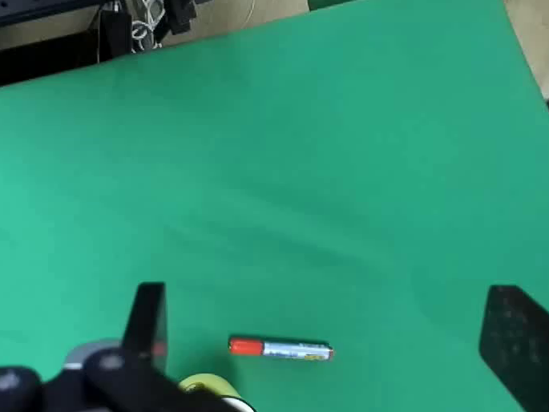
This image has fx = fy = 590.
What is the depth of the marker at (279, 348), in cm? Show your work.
True size ~ 13.0 cm
Endpoints: (228, 345), (333, 353)
Size in the image = sqrt((333 - 228)**2 + (353 - 345)**2) = 105 px
Depth = focal length * true size / size in the image = 590 * 13.0 / 105 = 73.0 cm
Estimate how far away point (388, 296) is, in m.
0.735
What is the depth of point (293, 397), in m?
0.722
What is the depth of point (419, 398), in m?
0.770
